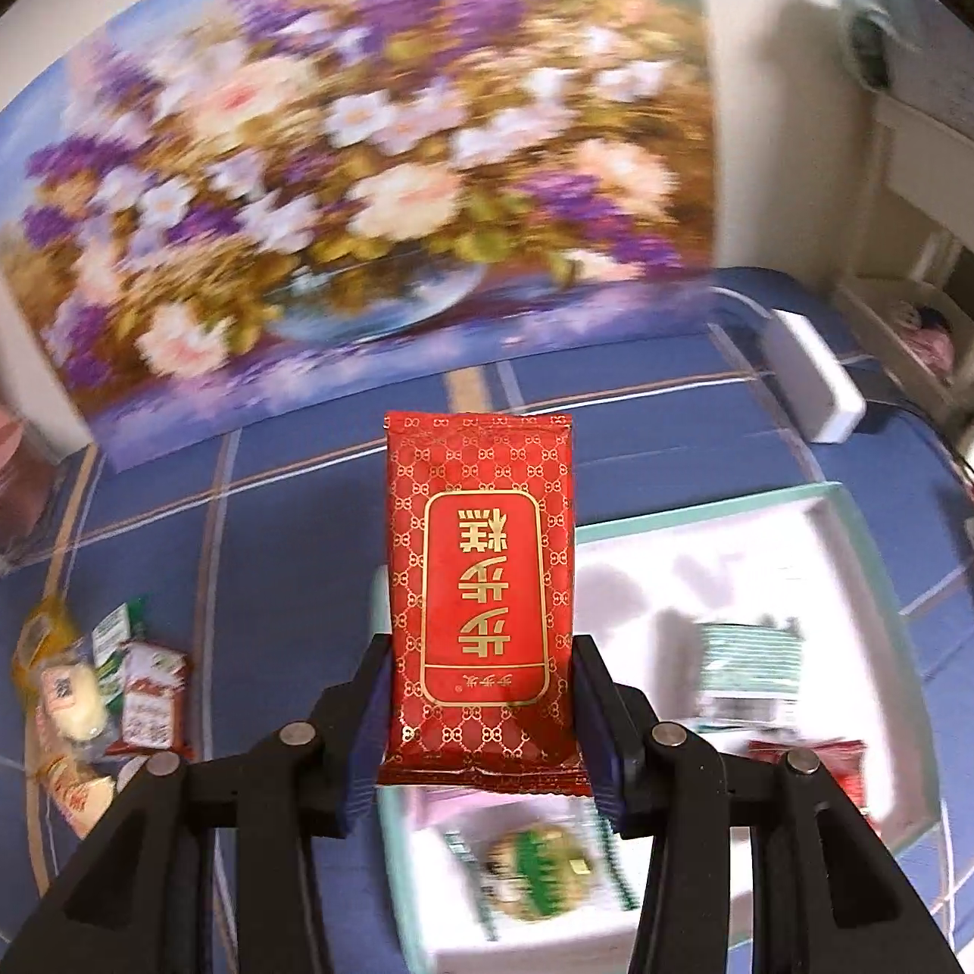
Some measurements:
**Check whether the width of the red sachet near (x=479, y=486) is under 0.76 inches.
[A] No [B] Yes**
[A]

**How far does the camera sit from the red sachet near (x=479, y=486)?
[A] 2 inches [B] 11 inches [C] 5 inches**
[C]

